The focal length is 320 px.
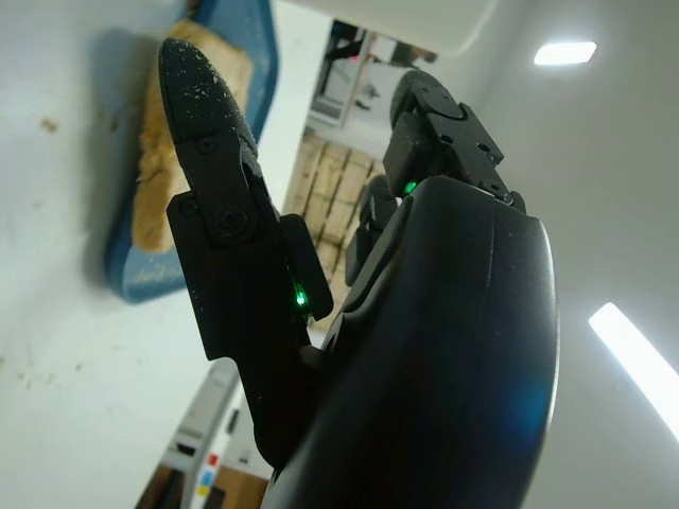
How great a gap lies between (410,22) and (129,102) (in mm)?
189

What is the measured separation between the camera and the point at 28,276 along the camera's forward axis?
0.144 meters

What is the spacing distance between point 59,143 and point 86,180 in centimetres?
2.4

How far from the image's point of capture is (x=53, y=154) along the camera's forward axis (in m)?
0.137

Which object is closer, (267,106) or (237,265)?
(237,265)

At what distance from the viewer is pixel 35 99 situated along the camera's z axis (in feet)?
0.399

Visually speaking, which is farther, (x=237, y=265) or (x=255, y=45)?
(x=255, y=45)

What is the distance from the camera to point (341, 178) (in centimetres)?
366.6

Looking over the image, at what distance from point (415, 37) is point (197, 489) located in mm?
1190

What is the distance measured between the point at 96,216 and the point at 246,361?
0.157 m

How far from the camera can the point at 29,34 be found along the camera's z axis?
110 mm

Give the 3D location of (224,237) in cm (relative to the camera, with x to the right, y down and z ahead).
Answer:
(-2.4, -0.3, 7.3)

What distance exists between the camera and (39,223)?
0.466 feet

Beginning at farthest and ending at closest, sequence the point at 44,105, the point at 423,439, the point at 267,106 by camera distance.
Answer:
the point at 267,106 > the point at 44,105 > the point at 423,439

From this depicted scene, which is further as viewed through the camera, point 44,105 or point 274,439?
point 44,105

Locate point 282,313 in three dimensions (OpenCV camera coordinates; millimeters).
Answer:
(-11, 14, 71)

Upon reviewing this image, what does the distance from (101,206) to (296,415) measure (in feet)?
0.557

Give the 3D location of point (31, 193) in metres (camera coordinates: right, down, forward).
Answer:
(-0.127, -0.024, 0.134)

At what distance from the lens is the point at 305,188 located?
12.164ft

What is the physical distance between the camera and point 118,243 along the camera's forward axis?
190 millimetres

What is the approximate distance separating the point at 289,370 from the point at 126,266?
6.73 inches

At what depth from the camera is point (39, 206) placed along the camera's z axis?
0.457 feet

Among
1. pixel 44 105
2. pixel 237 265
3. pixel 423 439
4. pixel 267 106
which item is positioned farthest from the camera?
pixel 267 106
